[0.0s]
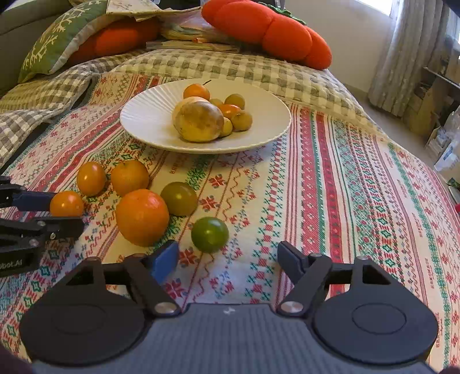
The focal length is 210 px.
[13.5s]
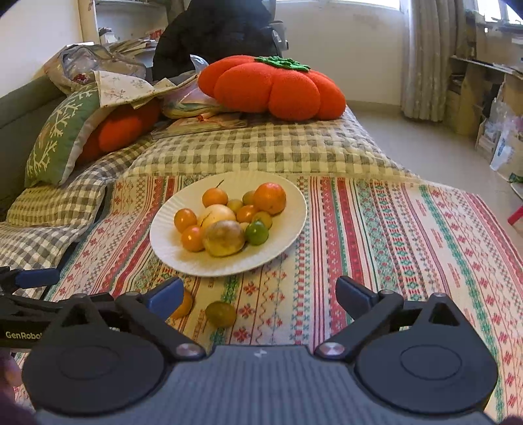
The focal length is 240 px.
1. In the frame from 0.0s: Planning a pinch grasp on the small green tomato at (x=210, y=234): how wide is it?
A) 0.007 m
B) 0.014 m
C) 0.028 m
C
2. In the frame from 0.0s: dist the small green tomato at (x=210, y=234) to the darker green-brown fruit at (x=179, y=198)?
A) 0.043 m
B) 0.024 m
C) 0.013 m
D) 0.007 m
A
